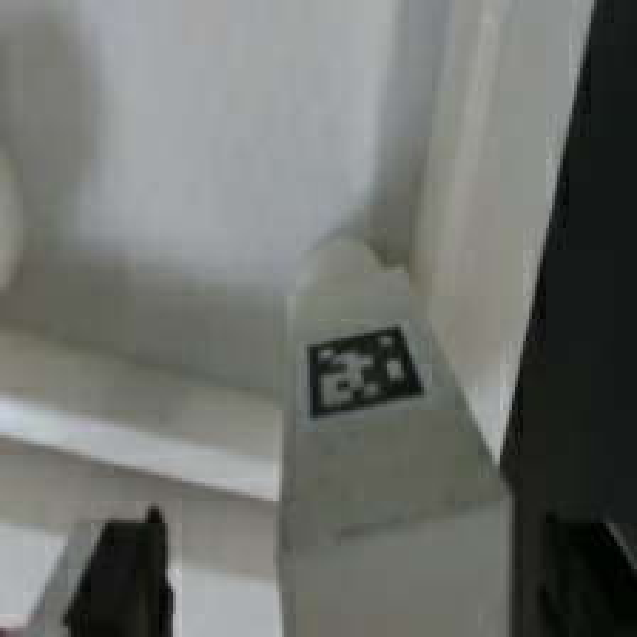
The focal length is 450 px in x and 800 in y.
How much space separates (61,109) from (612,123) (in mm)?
164

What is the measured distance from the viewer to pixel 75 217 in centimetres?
13.2

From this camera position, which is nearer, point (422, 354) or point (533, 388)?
point (422, 354)

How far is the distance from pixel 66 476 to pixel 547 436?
15.5 cm

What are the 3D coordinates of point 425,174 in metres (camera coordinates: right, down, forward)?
(0.030, -0.023, 0.133)

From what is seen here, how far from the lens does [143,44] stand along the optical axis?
0.412 ft

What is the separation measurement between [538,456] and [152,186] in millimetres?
137

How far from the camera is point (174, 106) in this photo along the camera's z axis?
0.422 feet

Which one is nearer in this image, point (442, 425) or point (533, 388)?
point (442, 425)

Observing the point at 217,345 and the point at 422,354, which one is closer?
the point at 422,354

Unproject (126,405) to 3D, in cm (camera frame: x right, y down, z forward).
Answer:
(-5.6, 1.5, 12.8)

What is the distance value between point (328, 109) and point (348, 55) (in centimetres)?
1.0

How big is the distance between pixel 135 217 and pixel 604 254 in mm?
147

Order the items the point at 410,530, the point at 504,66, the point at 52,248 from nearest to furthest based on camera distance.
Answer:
1. the point at 410,530
2. the point at 504,66
3. the point at 52,248

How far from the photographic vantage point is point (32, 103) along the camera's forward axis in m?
0.13

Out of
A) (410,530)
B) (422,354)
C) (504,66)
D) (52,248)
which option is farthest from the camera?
(52,248)

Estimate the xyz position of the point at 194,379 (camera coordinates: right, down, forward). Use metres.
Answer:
(-0.040, 0.012, 0.139)

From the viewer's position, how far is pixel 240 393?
0.456 ft

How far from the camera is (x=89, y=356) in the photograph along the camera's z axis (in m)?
0.14

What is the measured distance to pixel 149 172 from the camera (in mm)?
131

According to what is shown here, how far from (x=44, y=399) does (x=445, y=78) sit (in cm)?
12.0

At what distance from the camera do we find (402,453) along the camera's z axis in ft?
0.22

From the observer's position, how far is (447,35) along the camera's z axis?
4.91 inches
